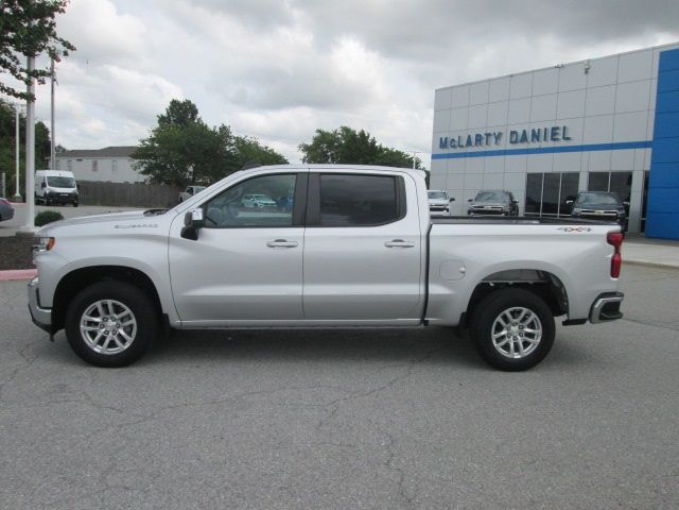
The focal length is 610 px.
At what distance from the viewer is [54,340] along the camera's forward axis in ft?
21.1

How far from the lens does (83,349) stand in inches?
214

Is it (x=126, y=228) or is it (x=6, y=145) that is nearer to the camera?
(x=126, y=228)

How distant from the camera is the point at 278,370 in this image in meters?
5.57

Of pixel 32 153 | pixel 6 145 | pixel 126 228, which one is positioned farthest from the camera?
pixel 6 145

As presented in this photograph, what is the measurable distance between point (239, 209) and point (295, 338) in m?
1.83

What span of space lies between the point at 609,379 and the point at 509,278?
1.27 m

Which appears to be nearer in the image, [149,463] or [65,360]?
[149,463]

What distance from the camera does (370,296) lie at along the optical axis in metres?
5.51

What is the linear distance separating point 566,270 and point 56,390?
14.8 ft

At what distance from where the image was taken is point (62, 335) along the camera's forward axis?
262 inches

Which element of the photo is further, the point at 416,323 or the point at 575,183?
the point at 575,183

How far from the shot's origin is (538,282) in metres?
5.74

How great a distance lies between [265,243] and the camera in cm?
543

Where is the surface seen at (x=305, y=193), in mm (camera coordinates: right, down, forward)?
(-318, -563, 5613)

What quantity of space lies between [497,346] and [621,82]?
25151mm

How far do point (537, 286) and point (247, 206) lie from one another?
2.88 m

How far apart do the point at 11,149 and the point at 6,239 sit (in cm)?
5911

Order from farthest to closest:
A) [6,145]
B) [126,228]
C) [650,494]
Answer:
[6,145] > [126,228] > [650,494]

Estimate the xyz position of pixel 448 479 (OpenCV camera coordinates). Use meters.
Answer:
(0.63, 1.30, 3.52)

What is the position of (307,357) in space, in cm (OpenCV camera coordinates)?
(-32, 101, 601)

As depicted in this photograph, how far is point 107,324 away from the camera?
545cm

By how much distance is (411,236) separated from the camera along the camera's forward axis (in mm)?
5527
